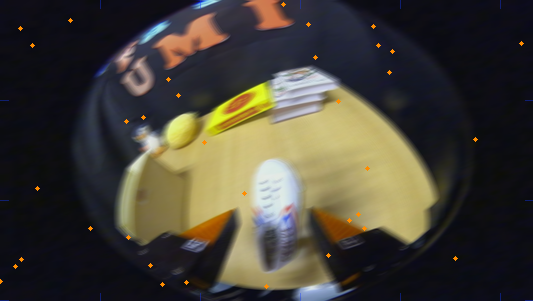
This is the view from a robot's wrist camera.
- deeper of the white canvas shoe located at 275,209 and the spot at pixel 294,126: The spot at pixel 294,126.
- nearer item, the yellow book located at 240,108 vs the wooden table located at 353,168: The wooden table.
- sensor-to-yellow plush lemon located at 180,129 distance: 45 centimetres.
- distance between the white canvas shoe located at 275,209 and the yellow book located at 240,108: 37 centimetres.
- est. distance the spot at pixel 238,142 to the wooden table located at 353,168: 32 centimetres.
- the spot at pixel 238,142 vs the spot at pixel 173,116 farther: The spot at pixel 173,116.
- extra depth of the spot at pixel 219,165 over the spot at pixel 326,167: 11 centimetres.
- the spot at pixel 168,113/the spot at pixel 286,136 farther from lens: The spot at pixel 168,113.
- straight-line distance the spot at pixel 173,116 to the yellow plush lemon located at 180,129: 43 centimetres.
